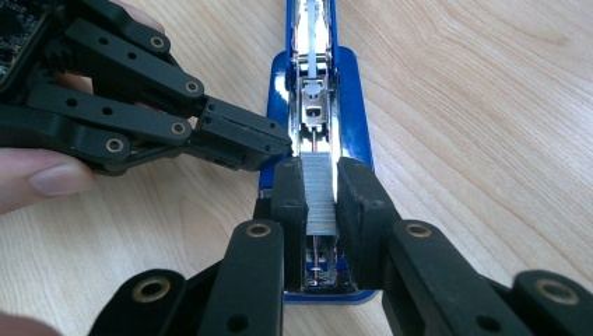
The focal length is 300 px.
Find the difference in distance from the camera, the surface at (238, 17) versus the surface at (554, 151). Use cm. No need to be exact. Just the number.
6

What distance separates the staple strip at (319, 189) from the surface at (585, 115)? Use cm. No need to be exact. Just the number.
15

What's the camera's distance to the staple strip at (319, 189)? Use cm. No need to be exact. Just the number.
10

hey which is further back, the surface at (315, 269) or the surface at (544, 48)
surface at (544, 48)

